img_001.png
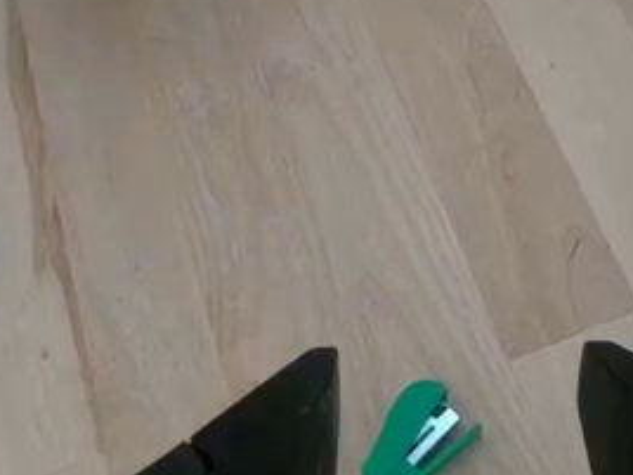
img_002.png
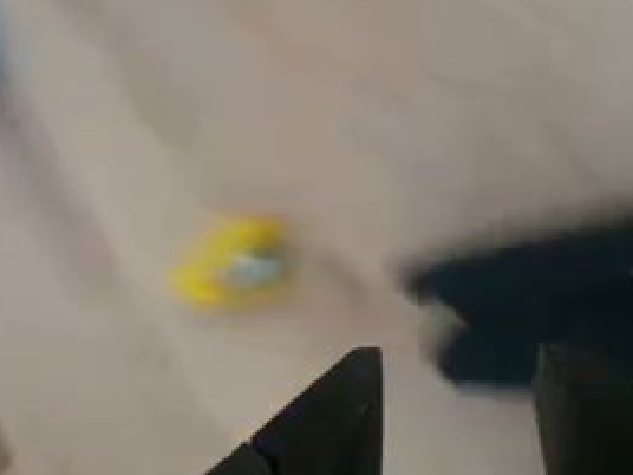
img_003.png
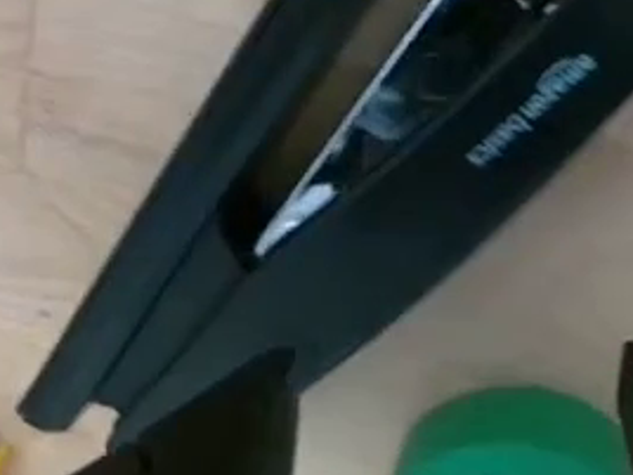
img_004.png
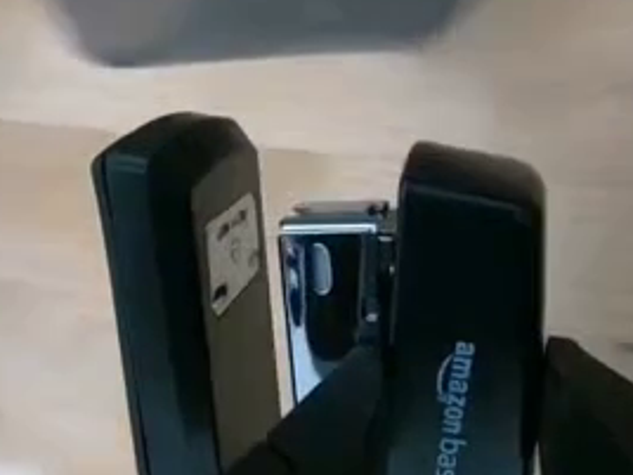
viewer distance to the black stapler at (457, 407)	9.6 cm
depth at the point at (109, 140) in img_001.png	31.7 cm
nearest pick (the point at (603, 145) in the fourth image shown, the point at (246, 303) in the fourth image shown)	the point at (246, 303) in the fourth image shown
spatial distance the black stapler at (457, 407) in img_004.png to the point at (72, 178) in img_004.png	25.3 cm
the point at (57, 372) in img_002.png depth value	31.3 cm
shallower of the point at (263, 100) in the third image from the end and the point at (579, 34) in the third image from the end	the point at (579, 34) in the third image from the end
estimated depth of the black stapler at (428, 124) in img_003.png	12.8 cm
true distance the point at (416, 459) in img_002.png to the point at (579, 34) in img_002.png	14.1 cm
